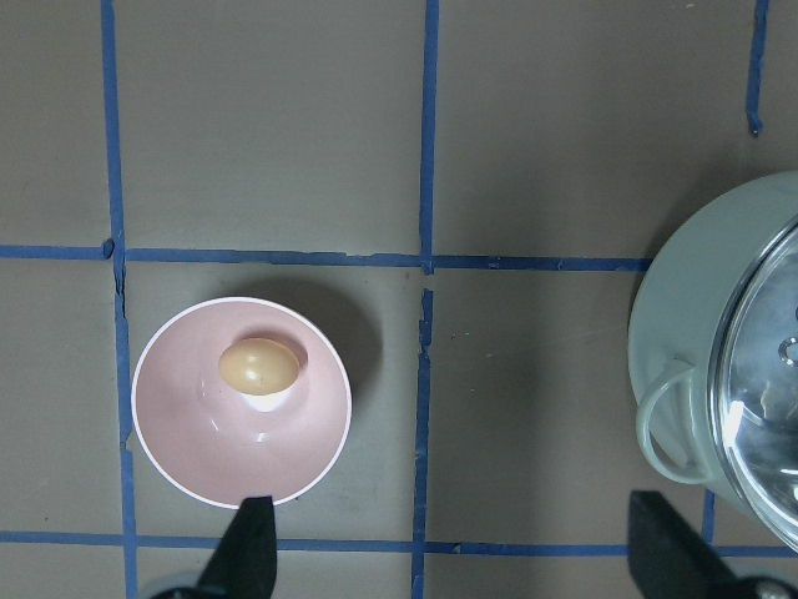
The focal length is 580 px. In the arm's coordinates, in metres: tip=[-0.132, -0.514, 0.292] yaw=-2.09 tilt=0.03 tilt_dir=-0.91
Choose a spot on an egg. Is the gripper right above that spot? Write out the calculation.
Egg: at (258, 367)
Going straight down, the gripper lands at: (417, 341)
Offset right in the picture ~ -0.116 m
Offset up in the picture ~ -0.011 m
Picture right, in the arm's axes = (cos(yaw), sin(yaw)) = (cos(-2.09), sin(-2.09)) = (-0.496, -0.868)
Picture up, in the arm's axes = (-sin(yaw), cos(yaw)) = (0.868, -0.496)
Move = offset right * picture right + offset up * picture up = -0.116 * (-0.496, -0.868) + (-0.011) * (0.868, -0.496) = (0.048, 0.106) m
Target = tip + move = (-0.132, -0.514) + (0.048, 0.106) = (-0.084, -0.408) m
Distance to move = sqrt(0.048**2 + 0.106**2) = 0.116 m
Lined up (within 0.02 m)? 0.116 >= 0.02, so no
